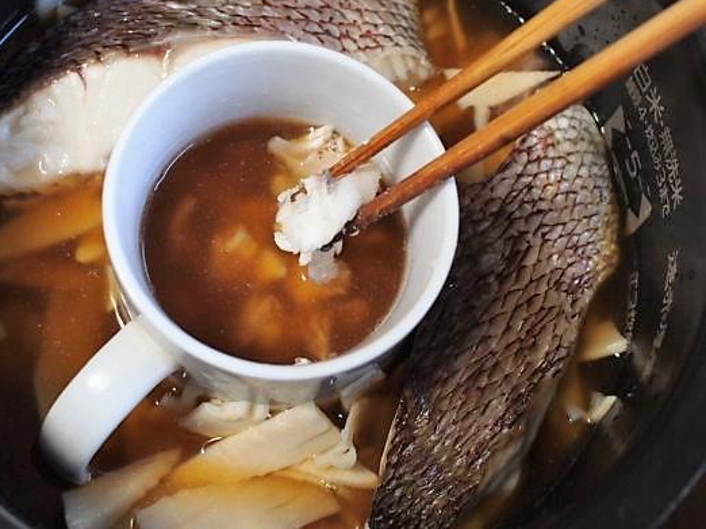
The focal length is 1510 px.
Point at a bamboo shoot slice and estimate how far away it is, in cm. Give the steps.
Position in the image: (261, 448)
Endpoints: (169, 480), (332, 424)
Size in the image = sqrt((332 - 169)^2 + (480 - 424)^2) = 172 px
Actual size ≈ 4.4 cm
Depth = focal length * actual size / size in the image = 1510 * 4.4 / 172 = 38.6 cm
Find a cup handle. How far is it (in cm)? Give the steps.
Position in the image: (102, 399)
Endpoints: (50, 464), (150, 337)
Size in the image = sqrt((150 - 50)^2 + (464 - 337)^2) = 162 px
Actual size ≈ 3.7 cm
Depth = focal length * actual size / size in the image = 1510 * 3.7 / 162 = 34.5 cm
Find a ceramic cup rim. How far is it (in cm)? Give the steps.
Position in the image: (173, 328)
Endpoints: (162, 81), (357, 368)
Size in the image = sqrt((357 - 162)^2 + (368 - 81)^2) = 347 px
Actual size ≈ 8.0 cm
Depth = focal length * actual size / size in the image = 1510 * 8.0 / 347 = 34.8 cm
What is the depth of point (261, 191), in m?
0.395
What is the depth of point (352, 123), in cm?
39.2
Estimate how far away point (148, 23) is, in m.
0.421
